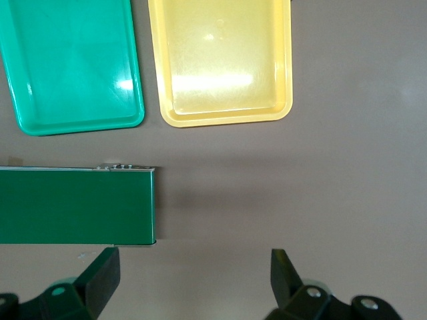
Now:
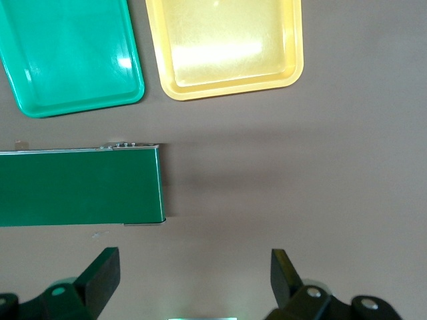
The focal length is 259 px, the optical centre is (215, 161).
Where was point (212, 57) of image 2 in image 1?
[209, 89]
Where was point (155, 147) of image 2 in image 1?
[151, 170]
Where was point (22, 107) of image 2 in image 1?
[21, 125]
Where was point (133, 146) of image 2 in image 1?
[129, 168]
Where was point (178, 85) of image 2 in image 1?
[176, 112]
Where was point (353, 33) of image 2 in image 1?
[337, 76]
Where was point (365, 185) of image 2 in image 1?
[347, 215]
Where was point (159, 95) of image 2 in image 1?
[158, 121]
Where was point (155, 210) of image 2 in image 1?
[146, 232]
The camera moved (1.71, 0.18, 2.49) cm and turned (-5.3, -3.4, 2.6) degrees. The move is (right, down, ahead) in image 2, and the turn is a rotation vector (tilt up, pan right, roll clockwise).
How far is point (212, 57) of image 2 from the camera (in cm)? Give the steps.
Same point in image 1: (209, 89)
Lens distortion: small
With the camera's turn undone = (209, 89) rotated by (5.3, 3.4, -2.6) degrees = (221, 62)
Parallax in x = 221 - 212 = 9 px, too small to triangulate
Depth ~ 48.9 cm
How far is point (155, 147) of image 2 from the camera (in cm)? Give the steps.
Same point in image 1: (151, 170)
Lens distortion: small
With the camera's turn undone = (151, 170) rotated by (5.3, 3.4, -2.6) degrees = (167, 149)
Parallax in x = 167 - 155 = 12 px
Pixels from centre = 167 - 215 = -48 px
Depth = (focal length * move right - pixels from centre * move ahead) / parallax = (259 * 1.71 - (-48) * 2.49) / 12 = (442.89 - (-119.52)) / 12 = 562.41 / 12 = 46.9 cm
